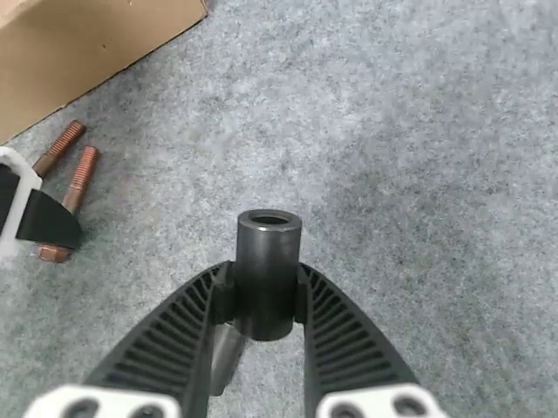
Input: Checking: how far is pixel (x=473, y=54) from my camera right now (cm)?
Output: 22.1 centimetres
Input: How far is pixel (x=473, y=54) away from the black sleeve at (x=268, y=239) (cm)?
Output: 18.0 centimetres
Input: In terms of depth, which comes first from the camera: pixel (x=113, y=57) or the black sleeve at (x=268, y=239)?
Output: The black sleeve at (x=268, y=239)
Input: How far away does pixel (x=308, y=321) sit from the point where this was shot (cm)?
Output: 10.3 centimetres
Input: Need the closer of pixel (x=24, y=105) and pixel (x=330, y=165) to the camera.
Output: Pixel (x=330, y=165)
